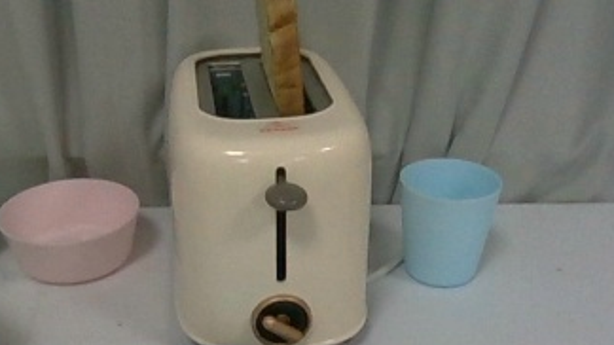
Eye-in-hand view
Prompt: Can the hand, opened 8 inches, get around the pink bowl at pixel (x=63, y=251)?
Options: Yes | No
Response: Yes

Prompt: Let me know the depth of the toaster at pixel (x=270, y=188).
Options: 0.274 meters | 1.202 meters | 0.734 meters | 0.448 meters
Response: 0.448 meters

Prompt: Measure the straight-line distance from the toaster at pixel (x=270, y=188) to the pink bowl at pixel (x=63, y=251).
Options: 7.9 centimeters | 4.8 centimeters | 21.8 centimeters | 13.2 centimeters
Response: 21.8 centimeters

